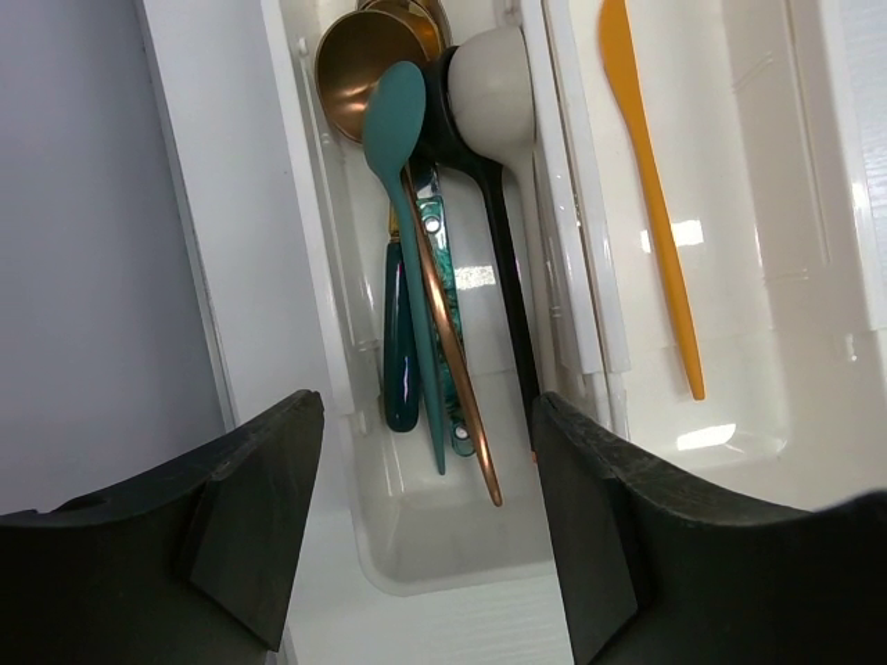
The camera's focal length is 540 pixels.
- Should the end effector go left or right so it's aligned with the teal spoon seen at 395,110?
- From what I can see, left.
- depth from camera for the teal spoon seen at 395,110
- The teal spoon seen at 395,110 sits about 20.6 cm away.
